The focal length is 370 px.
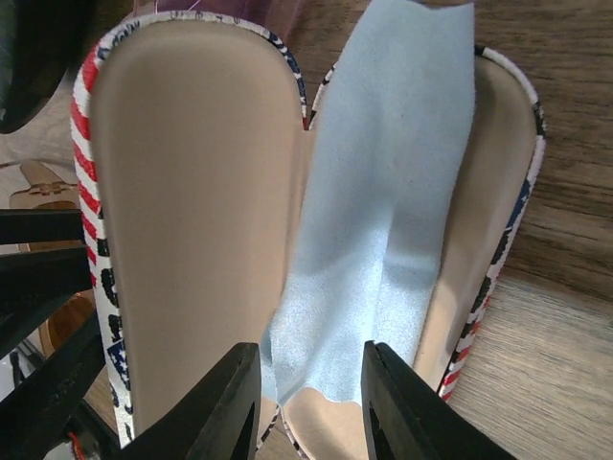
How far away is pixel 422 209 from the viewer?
0.090 m

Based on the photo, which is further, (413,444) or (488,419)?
(488,419)

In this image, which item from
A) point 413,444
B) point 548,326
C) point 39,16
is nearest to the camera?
point 413,444

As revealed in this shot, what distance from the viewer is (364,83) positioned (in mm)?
83

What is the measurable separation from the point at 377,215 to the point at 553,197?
1.73 inches

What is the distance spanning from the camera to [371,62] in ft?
0.266

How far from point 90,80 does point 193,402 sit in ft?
0.199

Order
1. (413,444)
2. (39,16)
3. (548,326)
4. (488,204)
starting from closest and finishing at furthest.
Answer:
(413,444) < (488,204) < (548,326) < (39,16)

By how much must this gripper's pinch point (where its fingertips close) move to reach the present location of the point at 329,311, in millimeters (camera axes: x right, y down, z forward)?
(6, -10, 18)

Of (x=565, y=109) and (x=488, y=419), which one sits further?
(x=488, y=419)

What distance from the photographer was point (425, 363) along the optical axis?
10.6 centimetres

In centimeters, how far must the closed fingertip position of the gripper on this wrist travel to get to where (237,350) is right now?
2.0

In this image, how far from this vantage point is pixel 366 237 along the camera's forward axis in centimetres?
9.9

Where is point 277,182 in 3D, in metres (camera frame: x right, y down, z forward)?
(-0.008, -0.014, 0.107)

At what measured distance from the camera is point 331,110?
0.088 m

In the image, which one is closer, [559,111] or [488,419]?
[559,111]

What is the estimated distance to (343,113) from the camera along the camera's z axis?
0.286ft

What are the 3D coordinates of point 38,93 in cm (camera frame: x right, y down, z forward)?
(-13.8, -7.1, 19.2)

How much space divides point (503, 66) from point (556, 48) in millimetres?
22

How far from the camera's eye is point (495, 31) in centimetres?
9.0

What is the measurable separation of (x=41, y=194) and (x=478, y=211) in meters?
0.257

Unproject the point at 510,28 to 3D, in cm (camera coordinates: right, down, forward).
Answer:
(4.9, -4.8, 8.8)

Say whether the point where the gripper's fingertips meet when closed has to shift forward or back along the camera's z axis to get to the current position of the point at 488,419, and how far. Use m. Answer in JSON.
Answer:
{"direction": "forward", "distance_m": 0.026}

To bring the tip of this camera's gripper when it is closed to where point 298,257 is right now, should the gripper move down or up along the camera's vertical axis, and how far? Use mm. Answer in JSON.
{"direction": "up", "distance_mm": 27}

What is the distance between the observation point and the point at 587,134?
0.085m

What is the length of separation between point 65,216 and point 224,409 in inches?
3.94

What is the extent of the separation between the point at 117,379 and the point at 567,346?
12.1cm
